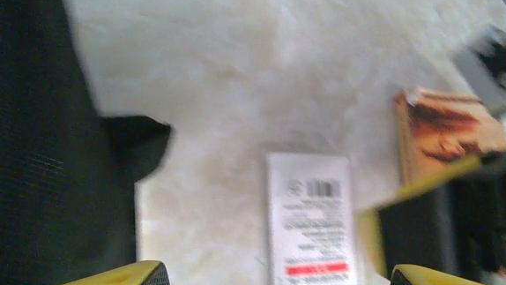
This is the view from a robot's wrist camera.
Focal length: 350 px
Could the gripper sweep through the whole right half of the photo and hit the orange book? yes
Suppose a sheet of paper hides the photo's right half. Would most of the orange book be hidden? yes
